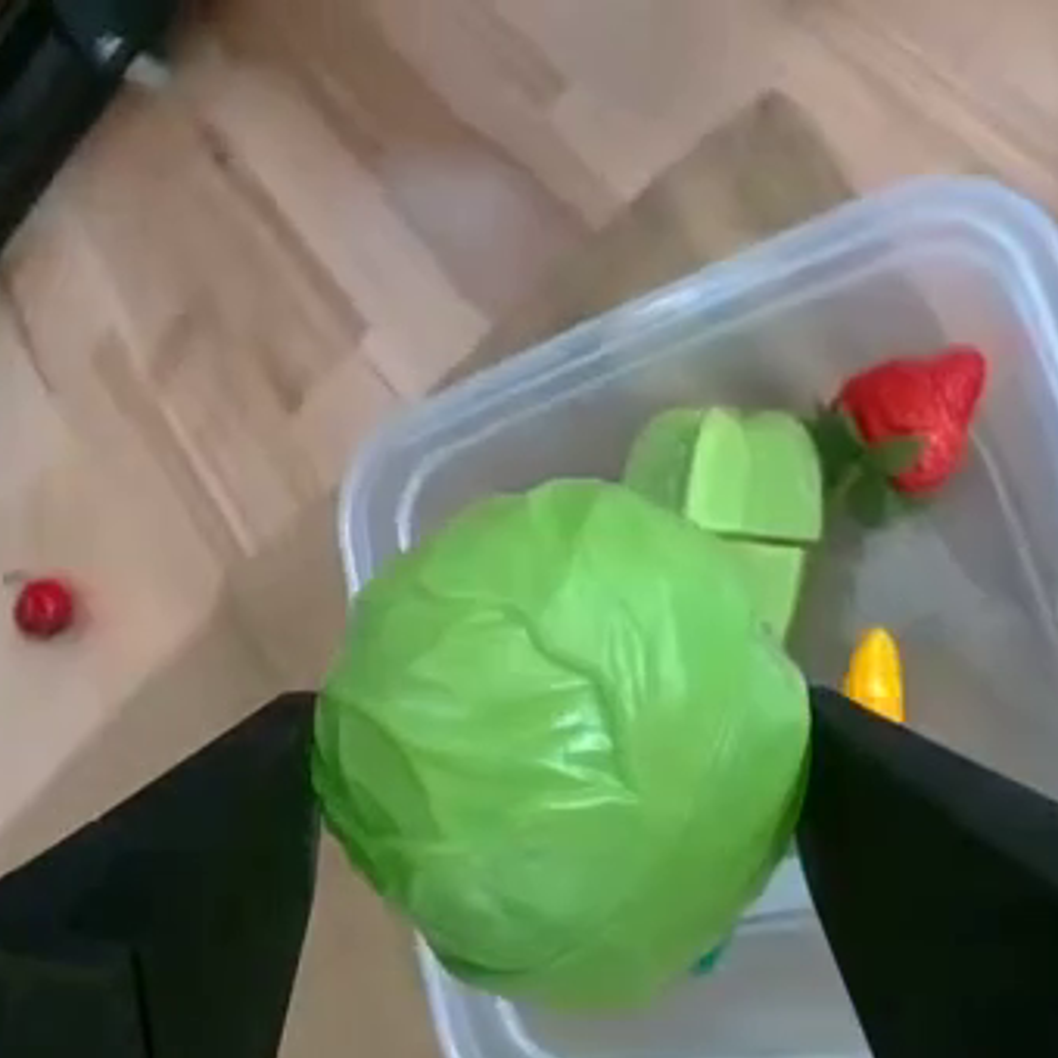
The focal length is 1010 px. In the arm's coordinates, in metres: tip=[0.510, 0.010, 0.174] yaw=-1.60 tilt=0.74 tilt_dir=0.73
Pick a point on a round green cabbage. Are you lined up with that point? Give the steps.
Round green cabbage: pixel (564, 704)
Spot straight below the gripper: (568, 734)
Offset right in the picture ≈ 0.009 m
Offset up in the picture ≈ 0.003 m
Picture right, in the arm's axes = (cos(yaw), sin(yaw)) = (cos(-1.60), sin(-1.60)) = (-0.029, -1.000)
Picture up, in the arm's axes = (-sin(yaw), cos(yaw)) = (1.000, -0.029)
Move = offset right × picture right + offset up × picture up = 0.009 × (-0.029, -1.000) + 0.003 × (1.000, -0.029) = (0.003, -0.009) m
Goal = tip + move = (0.510, 0.010) + (0.003, -0.009) = (0.513, 0.001) m
Length of the move = √(0.003² + (-0.009)²) = 0.009 m
Lined up (within 0.02 m)? 0.009 < 0.02, so yes
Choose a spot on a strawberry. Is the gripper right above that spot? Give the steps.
Strawberry: pixel (897, 418)
Spot straight below the gripper: (568, 734)
Offset right in the picture ≈ 0.015 m
Offset up in the picture ≈ 0.068 m
Picture right, in the arm's axes = (cos(yaw), sin(yaw)) = (cos(-1.60), sin(-1.60)) = (-0.029, -1.000)
Picture up, in the arm's axes = (-sin(yaw), cos(yaw)) = (1.000, -0.029)
Move = offset right × picture right + offset up × picture up = 0.015 × (-0.029, -1.000) + 0.068 × (1.000, -0.029) = (0.068, -0.017) m
Goal = tip + move = (0.510, 0.010) + (0.068, -0.017) = (0.578, -0.007) m
Length of the move = √(0.068² + (-0.017)²) = 0.070 m
Lined up (within 0.02 m)? 0.070 ≥ 0.02, so no
